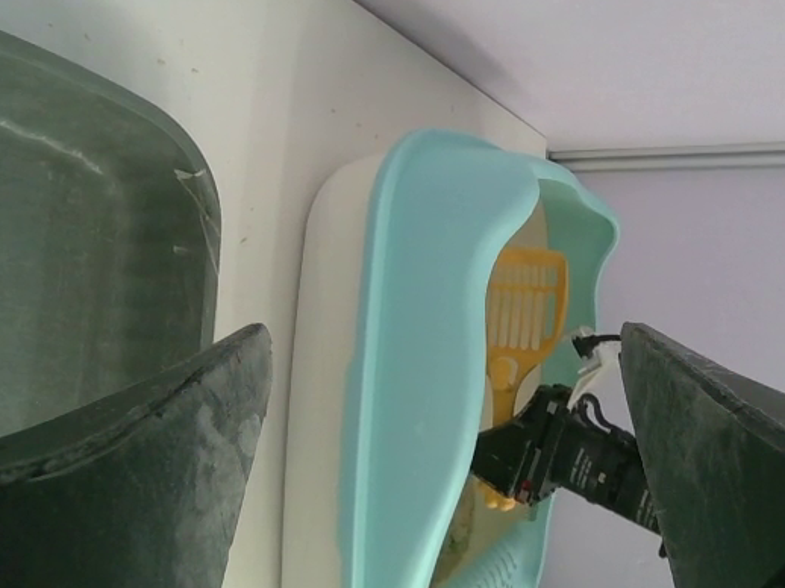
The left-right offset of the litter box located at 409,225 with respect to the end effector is 0.025 metres left.
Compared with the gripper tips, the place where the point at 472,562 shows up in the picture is lower.
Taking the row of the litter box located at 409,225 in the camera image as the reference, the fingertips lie below it.
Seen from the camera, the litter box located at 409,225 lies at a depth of 0.391 metres.
